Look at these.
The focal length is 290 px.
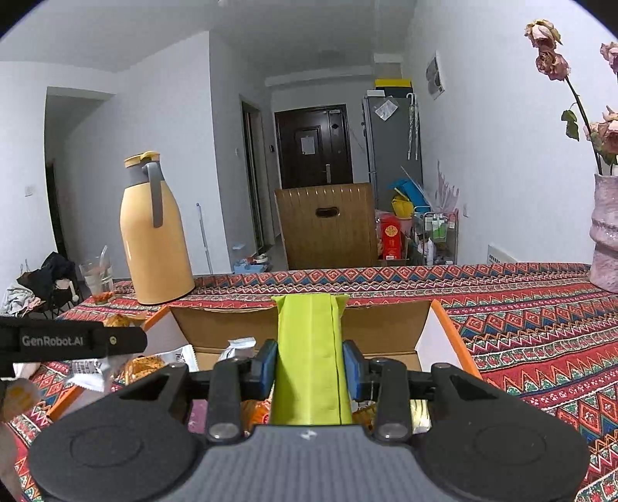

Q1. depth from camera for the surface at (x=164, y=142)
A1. 2.43 metres

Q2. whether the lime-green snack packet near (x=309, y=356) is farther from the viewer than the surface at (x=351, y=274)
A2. No

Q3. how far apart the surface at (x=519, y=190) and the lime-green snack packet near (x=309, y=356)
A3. 1.25 metres

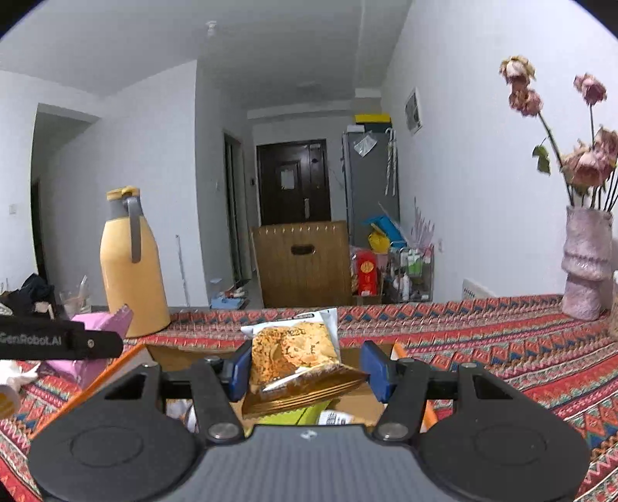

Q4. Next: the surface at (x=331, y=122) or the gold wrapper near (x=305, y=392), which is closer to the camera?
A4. The gold wrapper near (x=305, y=392)

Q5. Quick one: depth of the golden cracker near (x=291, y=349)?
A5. 0.13 metres

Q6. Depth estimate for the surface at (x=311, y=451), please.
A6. 0.05 metres

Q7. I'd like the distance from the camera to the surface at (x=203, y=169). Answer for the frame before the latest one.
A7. 2.50 metres

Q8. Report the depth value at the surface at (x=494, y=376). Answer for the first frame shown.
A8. 0.25 metres

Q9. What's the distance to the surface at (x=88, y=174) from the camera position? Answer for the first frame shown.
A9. 2.61 metres

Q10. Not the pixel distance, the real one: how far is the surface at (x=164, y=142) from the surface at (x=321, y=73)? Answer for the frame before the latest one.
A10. 2.67 metres

